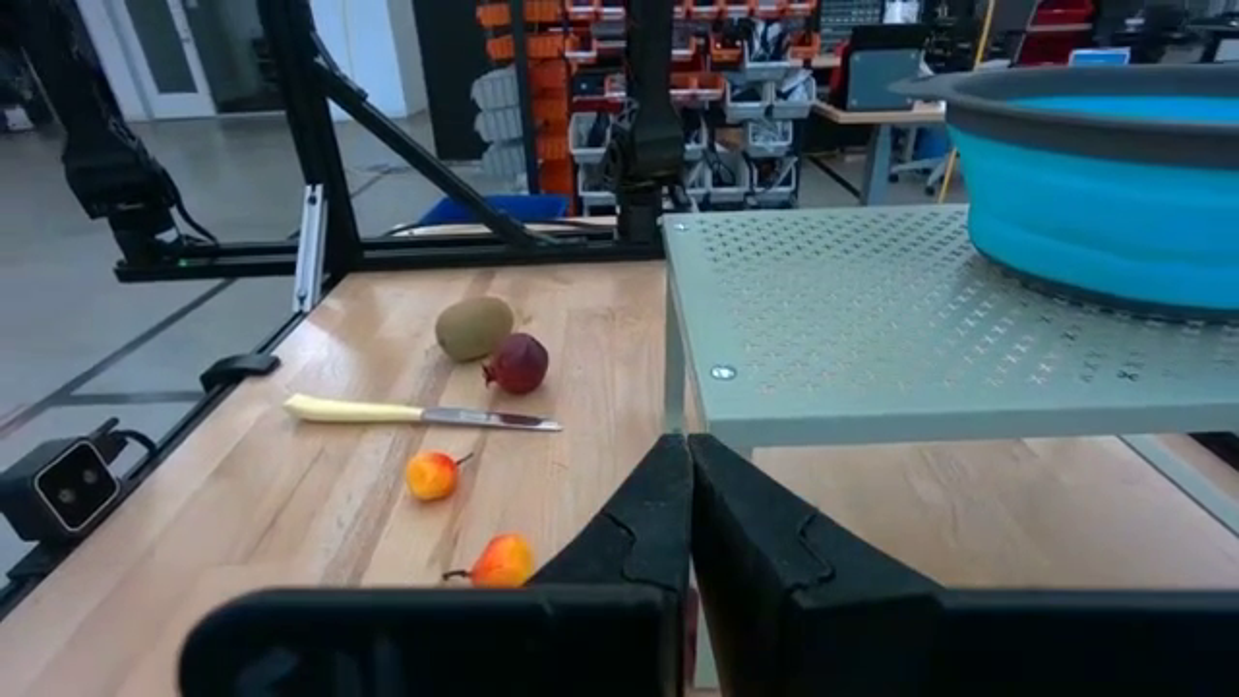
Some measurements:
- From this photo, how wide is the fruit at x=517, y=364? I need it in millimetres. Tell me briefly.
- The fruit at x=517, y=364: about 41 millimetres.
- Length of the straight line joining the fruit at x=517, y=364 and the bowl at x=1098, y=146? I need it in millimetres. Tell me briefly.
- Somewhere around 379 millimetres.
